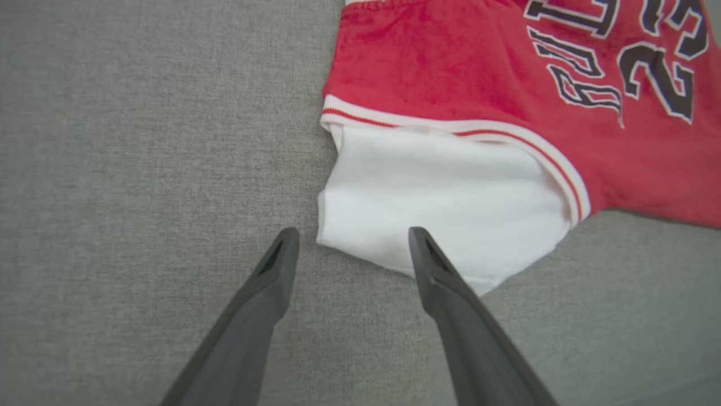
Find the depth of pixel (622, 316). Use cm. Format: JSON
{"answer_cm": 15.5}
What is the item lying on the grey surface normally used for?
It is clothing, normally worn on the upper body.
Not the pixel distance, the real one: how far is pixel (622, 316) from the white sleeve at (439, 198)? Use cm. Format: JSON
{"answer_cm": 14.1}
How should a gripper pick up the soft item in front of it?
Pinch a fold or edge of the fabric gently but firmly, and lift slowly so it doesn't slip or get pulled out of shape.
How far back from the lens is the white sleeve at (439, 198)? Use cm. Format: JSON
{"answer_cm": 12.1}
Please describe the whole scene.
A red and white garment with dark, white-edged lettering and numbers lies on a grey fabric-like surface, partly out of view at the top and right. Two dark gripper fingers reach in from the bottom, with their tips close to the white part of the garment.
